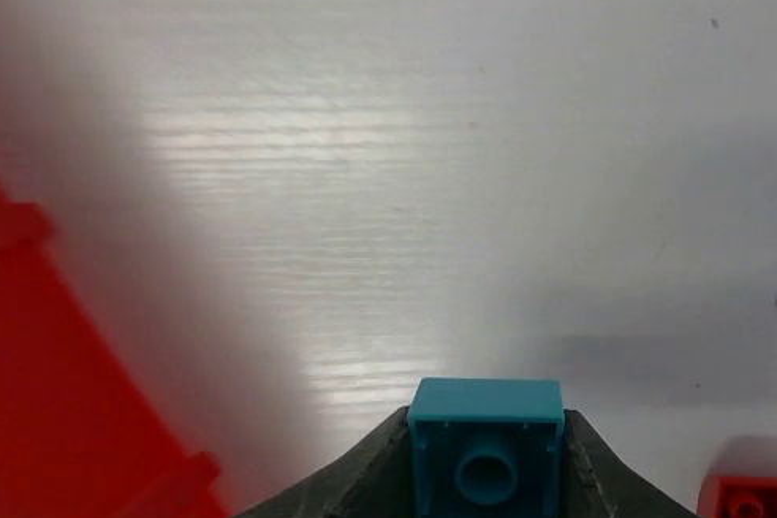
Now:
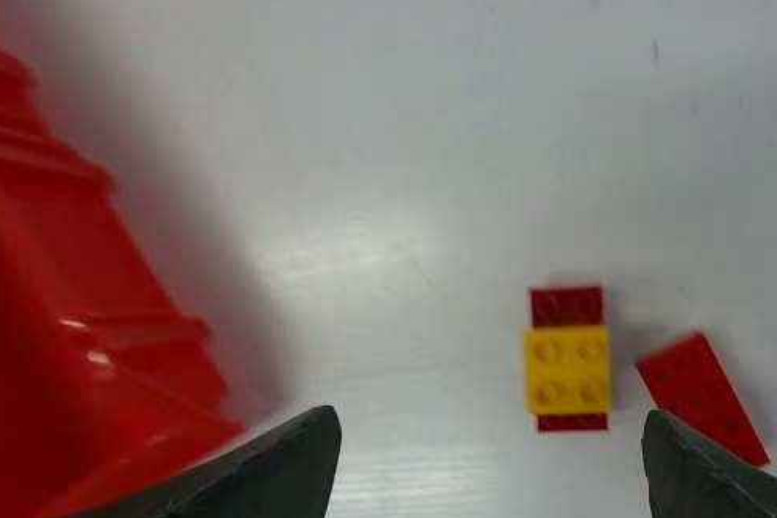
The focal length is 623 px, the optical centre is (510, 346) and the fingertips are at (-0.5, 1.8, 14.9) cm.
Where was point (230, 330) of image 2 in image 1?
[246, 464]
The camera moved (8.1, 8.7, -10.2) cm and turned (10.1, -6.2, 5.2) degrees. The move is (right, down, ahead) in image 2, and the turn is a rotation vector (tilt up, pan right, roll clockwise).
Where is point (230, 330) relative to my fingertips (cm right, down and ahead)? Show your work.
In image 1: (246, 464)
Lens distortion: small
Corrected for the turn = (246, 464) rotated by (-10.1, 6.2, -5.2) degrees = (328, 597)
Parallax in y = 597 - 330 = 267 px
Pixels from centre = 597 - 346 = 251 px
Depth = (focal length * move down - pixels from centre * move ahead) / parallax = (623 * 8.7 - 251 * (-10.2)) / 267 = (5420.1 - (-2560.2)) / 267 = 7980.3 / 267 = 29.9 cm
Right of the camera ~ -13.6 cm
Down from the camera ~ -0.8 cm
From the fingertips = (right, down, depth) - fingertips = (-13.6, -0.8, 29.9) - (-0.5, 1.8, 14.9) = (-13.1, -2.6, 15.0) cm
If I closed now, would that point be between the fingertips? no
